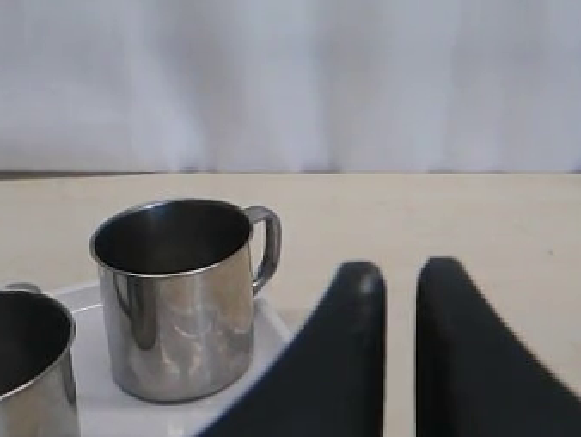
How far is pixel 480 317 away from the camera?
9.7 centimetres

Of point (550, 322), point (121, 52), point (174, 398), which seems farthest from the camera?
point (121, 52)

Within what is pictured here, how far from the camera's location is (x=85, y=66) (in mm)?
680

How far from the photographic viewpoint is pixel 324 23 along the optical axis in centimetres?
66.6

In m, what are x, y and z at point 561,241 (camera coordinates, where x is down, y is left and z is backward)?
(0.018, -0.201, -0.620)

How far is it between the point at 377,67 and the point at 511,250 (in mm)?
188

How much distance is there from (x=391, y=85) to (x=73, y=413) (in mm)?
399

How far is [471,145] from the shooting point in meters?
0.72

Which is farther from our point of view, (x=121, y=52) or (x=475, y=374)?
(x=121, y=52)

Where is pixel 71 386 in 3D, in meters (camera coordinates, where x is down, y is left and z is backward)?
(0.070, 0.093, -0.386)

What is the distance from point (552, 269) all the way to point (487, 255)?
0.05 m

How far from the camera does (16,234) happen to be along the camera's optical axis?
63.6cm

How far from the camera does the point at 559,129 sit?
71.2 centimetres

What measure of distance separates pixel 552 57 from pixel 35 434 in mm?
497

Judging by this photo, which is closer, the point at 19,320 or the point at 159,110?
the point at 19,320

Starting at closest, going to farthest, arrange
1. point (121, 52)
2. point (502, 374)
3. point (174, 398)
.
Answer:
point (502, 374) → point (174, 398) → point (121, 52)

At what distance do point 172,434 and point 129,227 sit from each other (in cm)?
11.1

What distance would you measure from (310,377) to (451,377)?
0.046ft

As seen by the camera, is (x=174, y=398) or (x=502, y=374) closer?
(x=502, y=374)

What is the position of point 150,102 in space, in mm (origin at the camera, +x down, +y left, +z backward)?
(-95, 114, -700)

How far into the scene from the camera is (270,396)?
81 millimetres

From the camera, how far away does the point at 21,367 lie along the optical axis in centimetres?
40.2

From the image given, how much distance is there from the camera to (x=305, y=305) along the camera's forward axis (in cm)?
54.8
